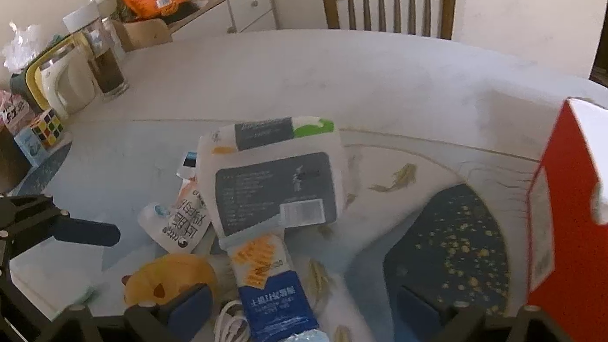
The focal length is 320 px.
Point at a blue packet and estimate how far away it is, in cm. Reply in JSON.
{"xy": [282, 322], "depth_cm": 20.4}
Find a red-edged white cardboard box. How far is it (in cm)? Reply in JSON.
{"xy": [565, 200], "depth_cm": 16.4}
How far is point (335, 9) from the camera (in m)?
0.939
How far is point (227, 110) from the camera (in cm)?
40.6
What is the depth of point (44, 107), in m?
0.481
